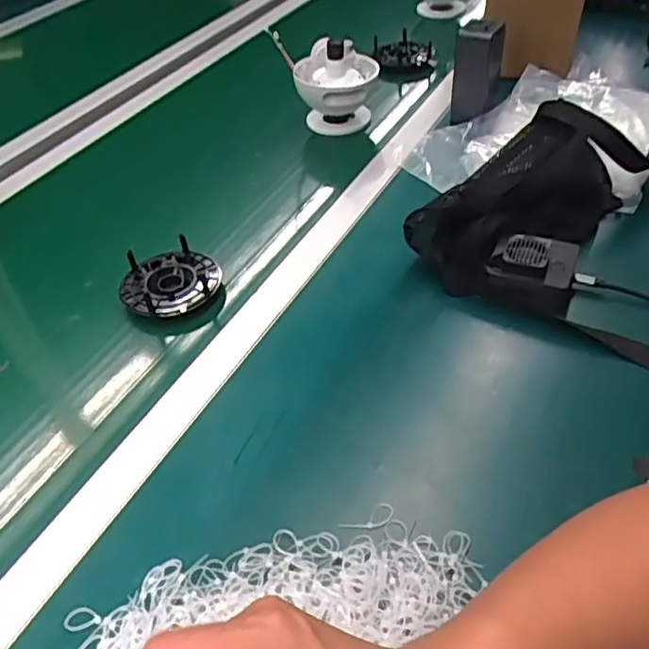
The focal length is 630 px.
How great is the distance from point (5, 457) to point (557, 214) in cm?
55.2

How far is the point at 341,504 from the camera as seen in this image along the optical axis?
1.534ft

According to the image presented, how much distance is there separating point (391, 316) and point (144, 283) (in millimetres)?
247

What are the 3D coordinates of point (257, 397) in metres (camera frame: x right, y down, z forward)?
(-0.058, 0.062, 0.540)

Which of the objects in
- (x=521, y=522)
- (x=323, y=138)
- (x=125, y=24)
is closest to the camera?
(x=521, y=522)

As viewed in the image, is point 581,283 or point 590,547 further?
point 581,283

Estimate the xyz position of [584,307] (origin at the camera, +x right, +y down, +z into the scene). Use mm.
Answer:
(245, -16, 595)

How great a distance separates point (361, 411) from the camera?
524 mm

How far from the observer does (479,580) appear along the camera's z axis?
1.379 ft

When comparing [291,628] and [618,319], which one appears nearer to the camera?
[291,628]

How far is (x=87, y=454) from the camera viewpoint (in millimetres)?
515

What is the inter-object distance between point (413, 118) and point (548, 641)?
0.68 meters

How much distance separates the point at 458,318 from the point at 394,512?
8.57 inches

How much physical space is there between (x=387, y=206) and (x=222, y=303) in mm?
210

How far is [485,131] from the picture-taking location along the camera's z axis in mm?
735

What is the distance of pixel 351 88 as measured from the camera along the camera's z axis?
0.75 metres

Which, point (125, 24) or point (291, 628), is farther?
point (125, 24)

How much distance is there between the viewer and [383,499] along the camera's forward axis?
1.534 feet

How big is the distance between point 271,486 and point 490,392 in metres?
0.20

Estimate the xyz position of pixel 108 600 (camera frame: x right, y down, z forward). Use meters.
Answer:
(-0.144, 0.185, 0.423)

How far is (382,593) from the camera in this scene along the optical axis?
405 millimetres

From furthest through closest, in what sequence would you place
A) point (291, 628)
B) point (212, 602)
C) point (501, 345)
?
point (501, 345)
point (212, 602)
point (291, 628)

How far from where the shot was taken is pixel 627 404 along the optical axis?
1.686 ft
